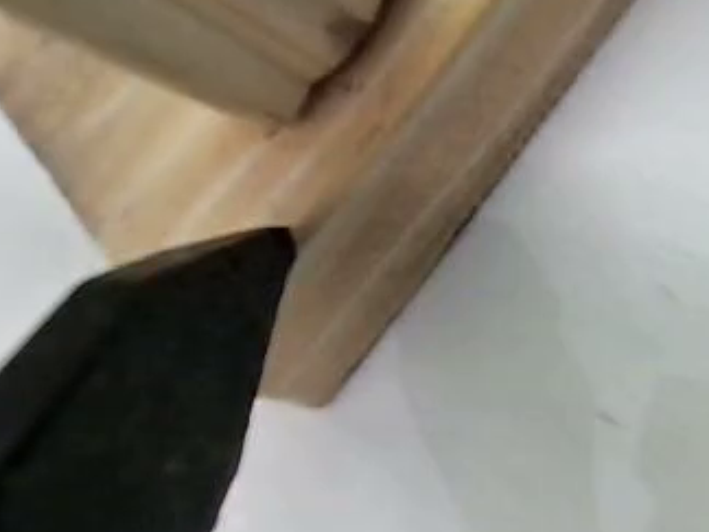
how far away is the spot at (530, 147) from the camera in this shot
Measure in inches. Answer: 4.9
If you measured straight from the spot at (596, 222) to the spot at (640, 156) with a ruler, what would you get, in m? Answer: 0.014
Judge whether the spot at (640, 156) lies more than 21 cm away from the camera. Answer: No.
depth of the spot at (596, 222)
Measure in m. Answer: 0.112
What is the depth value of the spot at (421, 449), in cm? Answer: 12.0
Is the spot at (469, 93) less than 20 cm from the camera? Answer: Yes.
